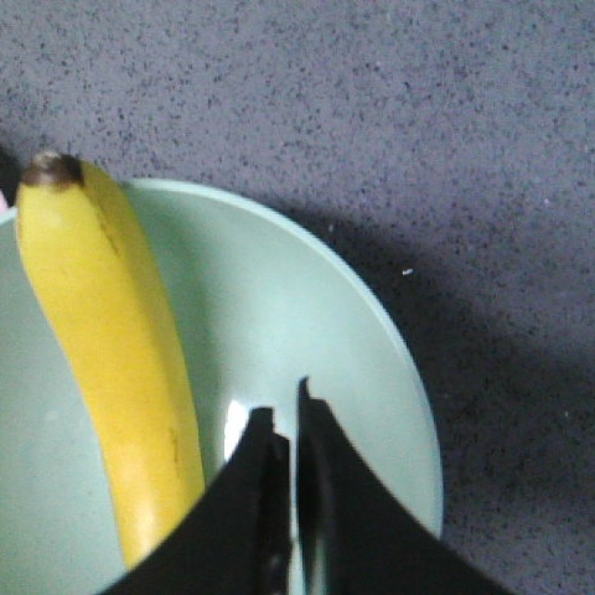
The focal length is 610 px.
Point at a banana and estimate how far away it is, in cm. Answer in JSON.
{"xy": [88, 260], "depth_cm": 18.5}
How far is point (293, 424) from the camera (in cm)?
10.3
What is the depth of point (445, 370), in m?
0.28
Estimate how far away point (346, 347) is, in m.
0.24
